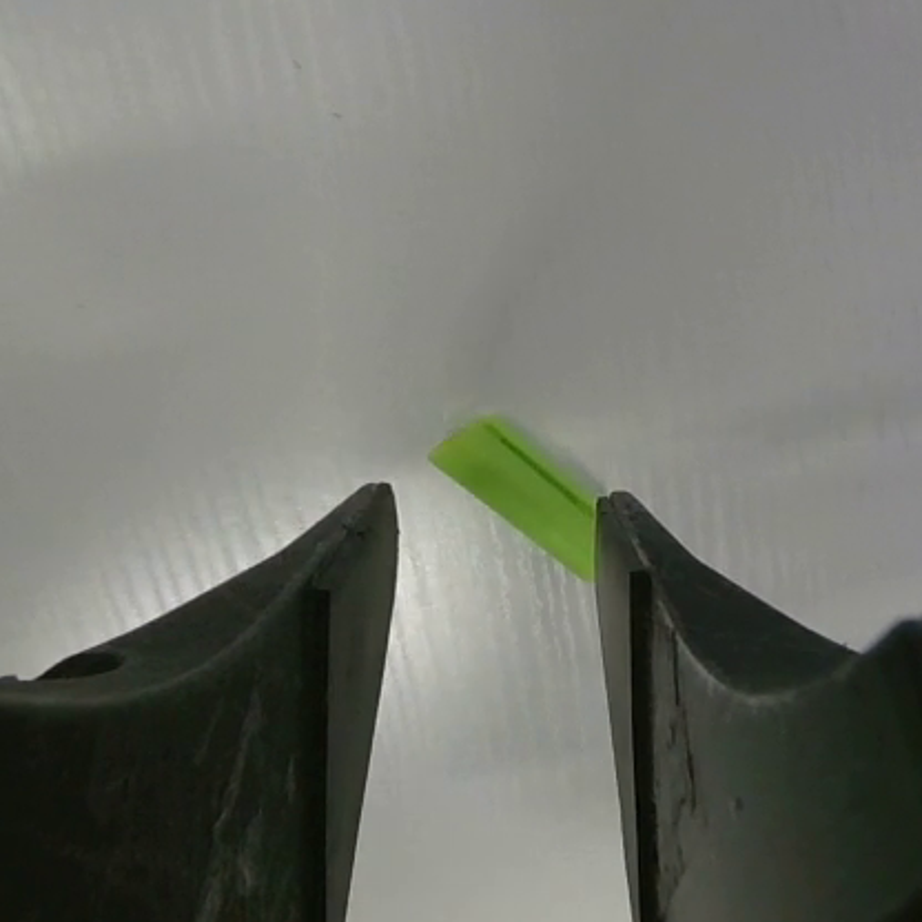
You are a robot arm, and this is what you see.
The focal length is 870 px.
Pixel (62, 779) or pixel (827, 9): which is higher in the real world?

pixel (62, 779)

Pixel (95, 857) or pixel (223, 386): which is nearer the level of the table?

pixel (223, 386)

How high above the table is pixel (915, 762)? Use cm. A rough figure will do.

approx. 14 cm

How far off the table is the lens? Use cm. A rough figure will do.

approx. 17 cm

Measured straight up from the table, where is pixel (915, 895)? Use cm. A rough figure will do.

approx. 14 cm

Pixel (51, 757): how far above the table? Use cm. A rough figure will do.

approx. 13 cm

